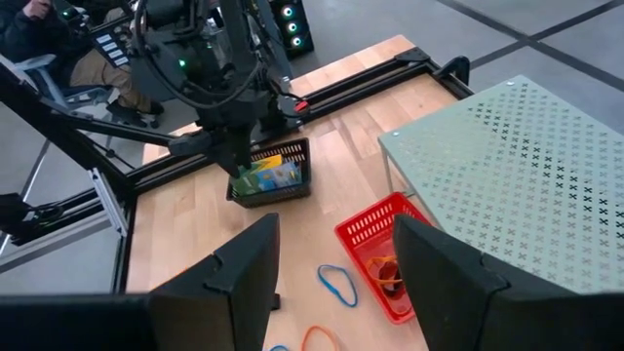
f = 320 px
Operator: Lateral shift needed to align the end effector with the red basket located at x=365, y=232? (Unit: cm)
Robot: Right by 7.0 centimetres
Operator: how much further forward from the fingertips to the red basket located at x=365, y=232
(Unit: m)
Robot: ~0.316 metres
